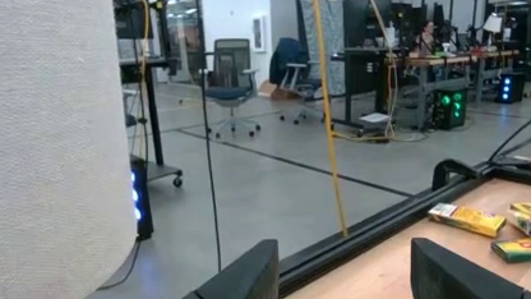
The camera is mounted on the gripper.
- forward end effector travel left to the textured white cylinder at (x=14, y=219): 2.2 centimeters
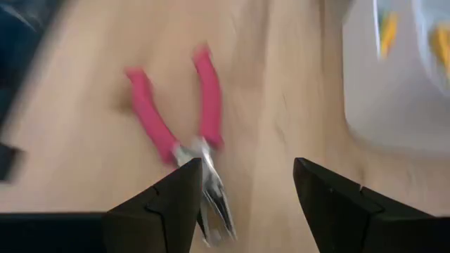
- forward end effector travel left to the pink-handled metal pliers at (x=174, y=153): 4.3 centimeters
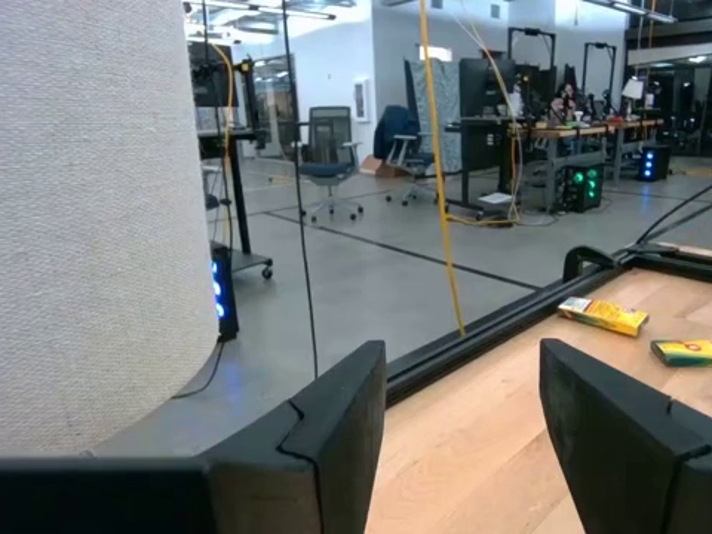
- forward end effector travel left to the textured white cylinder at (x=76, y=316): 2.2 centimeters
